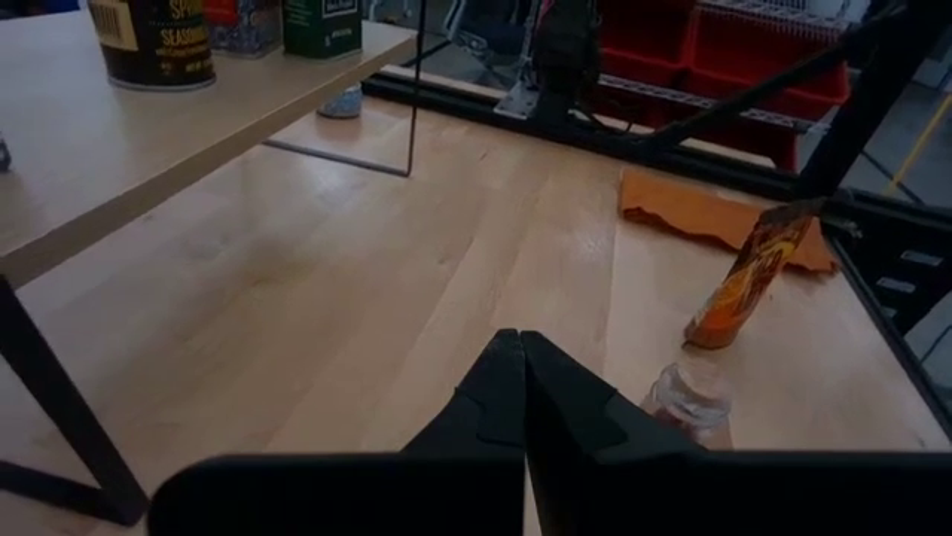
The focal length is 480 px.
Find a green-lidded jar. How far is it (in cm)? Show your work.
Pixel: (322, 21)
Edge pixels: (284, 30), (360, 30)
Span in the image = 360 − 284 = 76 px
Physical span ≈ 5.2 cm
Distance from the camera = focal length × physical span / span in the image = 480 × 5.2 / 76 = 32.8 cm
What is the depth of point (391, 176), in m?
0.508
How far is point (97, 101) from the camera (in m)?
0.206
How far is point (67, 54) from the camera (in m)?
0.239
